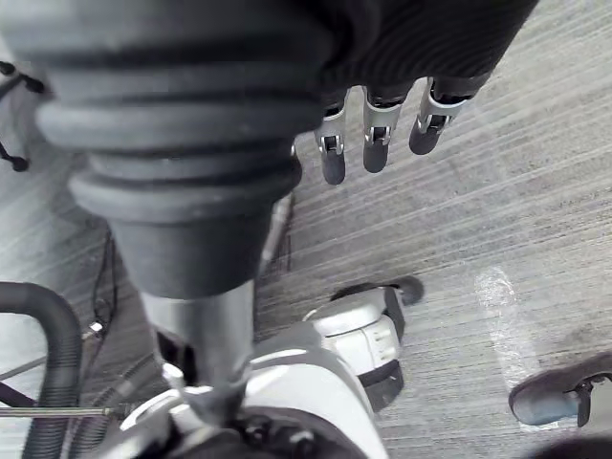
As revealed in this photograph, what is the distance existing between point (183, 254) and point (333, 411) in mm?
153

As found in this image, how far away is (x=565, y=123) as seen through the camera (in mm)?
514

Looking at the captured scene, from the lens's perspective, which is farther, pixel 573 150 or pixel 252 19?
pixel 573 150

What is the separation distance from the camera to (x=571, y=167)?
0.507 metres

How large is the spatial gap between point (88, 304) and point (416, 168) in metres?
1.151

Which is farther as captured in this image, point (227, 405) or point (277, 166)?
point (227, 405)

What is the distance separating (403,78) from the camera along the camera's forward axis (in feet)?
0.281

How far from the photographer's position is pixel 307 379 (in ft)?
0.568

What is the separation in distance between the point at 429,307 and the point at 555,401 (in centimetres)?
23.6

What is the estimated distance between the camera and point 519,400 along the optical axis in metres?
0.508

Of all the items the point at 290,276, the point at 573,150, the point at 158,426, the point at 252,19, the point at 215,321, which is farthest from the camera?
the point at 290,276

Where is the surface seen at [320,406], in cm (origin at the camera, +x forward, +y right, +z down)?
(16.6, 1.2, 9.5)

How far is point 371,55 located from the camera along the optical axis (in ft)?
0.239

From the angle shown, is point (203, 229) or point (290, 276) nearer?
point (203, 229)

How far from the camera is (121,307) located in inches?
37.32

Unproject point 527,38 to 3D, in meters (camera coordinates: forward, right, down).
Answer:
(0.548, 0.440, -0.392)

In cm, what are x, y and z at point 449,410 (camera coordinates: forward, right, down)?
(56.5, 29.5, 33.2)

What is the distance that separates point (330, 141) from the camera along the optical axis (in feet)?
0.563

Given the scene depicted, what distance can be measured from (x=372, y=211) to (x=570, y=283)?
0.368m

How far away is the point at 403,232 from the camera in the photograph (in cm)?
61.4

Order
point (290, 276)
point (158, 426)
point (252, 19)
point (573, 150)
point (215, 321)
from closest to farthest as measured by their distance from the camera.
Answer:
1. point (252, 19)
2. point (215, 321)
3. point (158, 426)
4. point (573, 150)
5. point (290, 276)

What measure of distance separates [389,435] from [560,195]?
0.570 meters

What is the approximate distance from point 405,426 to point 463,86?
67.4 centimetres
